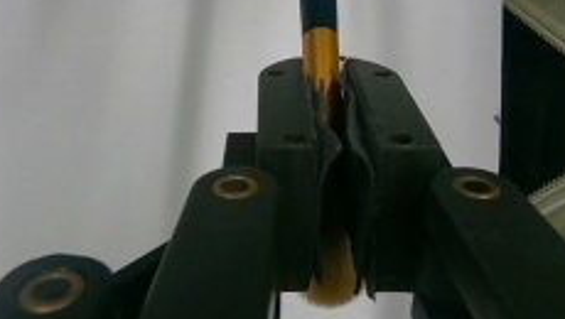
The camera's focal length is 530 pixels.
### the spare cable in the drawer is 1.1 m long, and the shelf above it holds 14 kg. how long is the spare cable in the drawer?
1.1 m

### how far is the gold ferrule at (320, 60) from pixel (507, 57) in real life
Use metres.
Roughly 0.188 m.

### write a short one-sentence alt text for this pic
a black robotic gripper holds a brush upright between its two jaws.

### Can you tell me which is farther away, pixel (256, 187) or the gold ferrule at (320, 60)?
The farther one is the gold ferrule at (320, 60).

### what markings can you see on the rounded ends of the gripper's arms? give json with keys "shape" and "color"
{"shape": "ring", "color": "brass"}

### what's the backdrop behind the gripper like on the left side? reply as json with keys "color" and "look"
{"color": "pale grey", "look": "plain with soft vertical shading"}

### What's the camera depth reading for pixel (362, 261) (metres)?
It's 0.089 m away.

